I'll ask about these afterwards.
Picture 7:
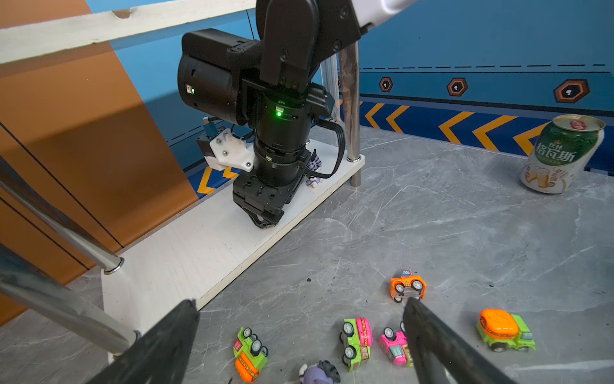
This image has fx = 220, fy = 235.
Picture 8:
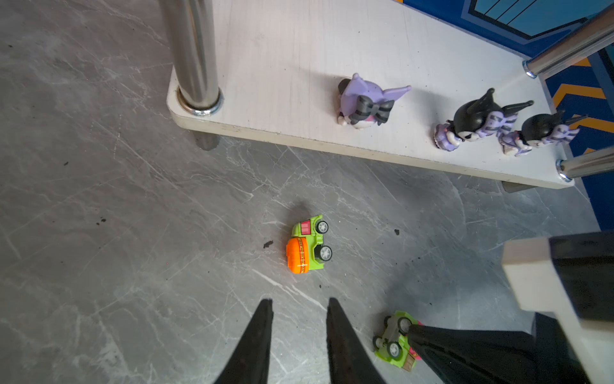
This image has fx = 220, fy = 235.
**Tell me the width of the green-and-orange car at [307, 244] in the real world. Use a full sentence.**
The real-world width of the green-and-orange car at [307, 244] is close to 3.5 cm.

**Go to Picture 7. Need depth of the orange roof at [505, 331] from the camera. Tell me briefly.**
The depth at the orange roof at [505, 331] is 22.8 cm.

